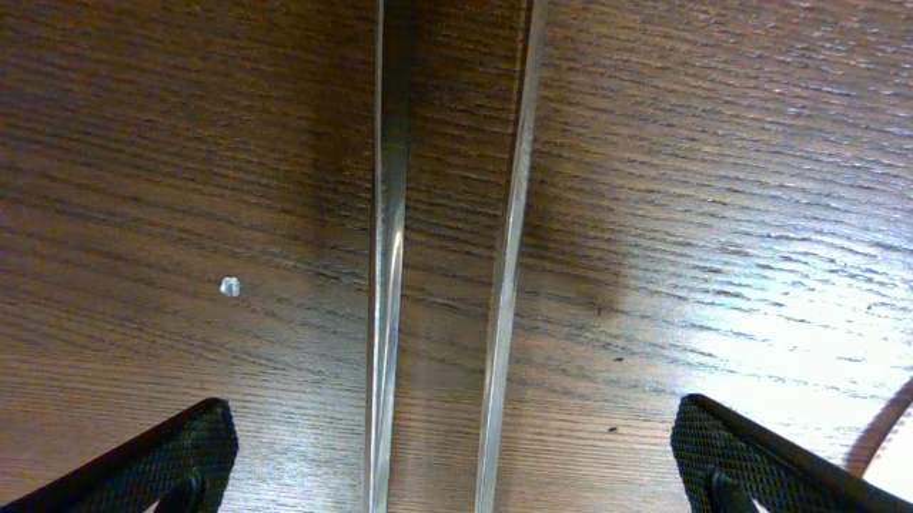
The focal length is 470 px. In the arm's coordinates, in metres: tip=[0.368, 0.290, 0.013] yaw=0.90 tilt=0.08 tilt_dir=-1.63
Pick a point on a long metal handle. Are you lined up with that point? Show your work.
Long metal handle: at (521, 151)
Where the gripper would land: (460, 351)
Gap right in the image ≈ 0.012 m
Gap up in the image ≈ 0.051 m
Image right, in the arm's axes = (cos(yaw), sin(yaw)) = (cos(0.90), sin(0.90)) = (0.622, 0.783)
Image up, in the arm's axes = (-sin(yaw), cos(yaw)) = (-0.783, 0.622)
Move = gap right · image right + gap up · image up = 0.012 · (0.622, 0.783) + 0.051 · (-0.783, 0.622) = (-0.032, 0.041) m
Goal = tip + move = (0.368, 0.290) + (-0.032, 0.041) = (0.336, 0.331) m
Distance to move = √((-0.032)² + 0.041²) = 0.052 m
Lined up (within 0.02 m)? 0.052 ≥ 0.02, so no
